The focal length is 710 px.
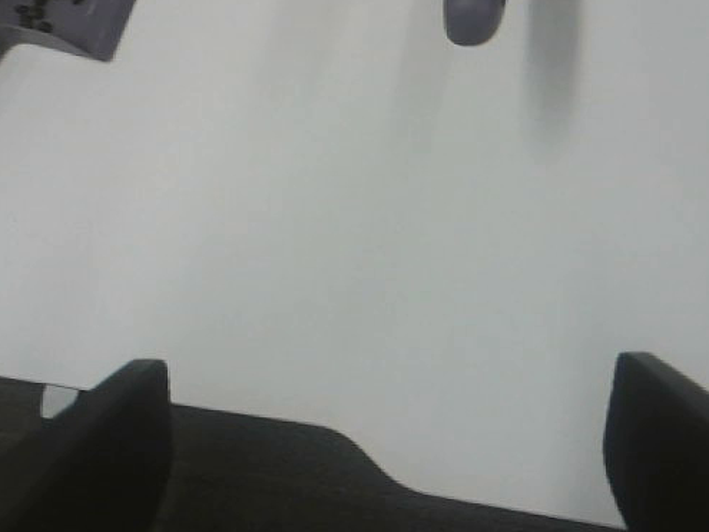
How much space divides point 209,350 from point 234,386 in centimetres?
2.8

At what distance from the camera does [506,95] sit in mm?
451

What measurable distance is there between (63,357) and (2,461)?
39.4 centimetres

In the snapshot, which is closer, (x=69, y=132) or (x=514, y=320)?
(x=514, y=320)

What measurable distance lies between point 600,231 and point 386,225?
12.7 cm

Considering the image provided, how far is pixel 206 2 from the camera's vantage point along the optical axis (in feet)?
1.726

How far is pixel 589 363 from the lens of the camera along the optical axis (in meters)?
0.388

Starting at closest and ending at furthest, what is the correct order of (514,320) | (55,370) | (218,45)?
(514,320) → (55,370) → (218,45)

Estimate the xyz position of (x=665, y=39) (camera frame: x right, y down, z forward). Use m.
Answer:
(0.196, -0.143, 0.439)

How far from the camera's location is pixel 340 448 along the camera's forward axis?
401 mm

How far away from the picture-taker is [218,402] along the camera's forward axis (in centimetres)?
42.5

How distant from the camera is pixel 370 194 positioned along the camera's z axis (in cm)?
44.9

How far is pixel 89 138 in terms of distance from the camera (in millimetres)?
508

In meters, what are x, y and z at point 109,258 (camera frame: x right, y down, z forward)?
(-0.158, -0.005, 0.472)

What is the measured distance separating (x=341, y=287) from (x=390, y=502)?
123 millimetres

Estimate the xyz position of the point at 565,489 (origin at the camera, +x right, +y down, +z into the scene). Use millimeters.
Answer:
(108, 114, 371)

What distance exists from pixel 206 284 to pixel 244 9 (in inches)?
8.21

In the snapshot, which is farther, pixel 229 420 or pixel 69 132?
pixel 69 132

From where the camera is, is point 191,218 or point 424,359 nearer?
point 424,359

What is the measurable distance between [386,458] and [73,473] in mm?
319

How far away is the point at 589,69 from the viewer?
1.455ft

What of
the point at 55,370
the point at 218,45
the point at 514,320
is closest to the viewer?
the point at 514,320

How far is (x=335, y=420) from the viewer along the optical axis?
1.336ft
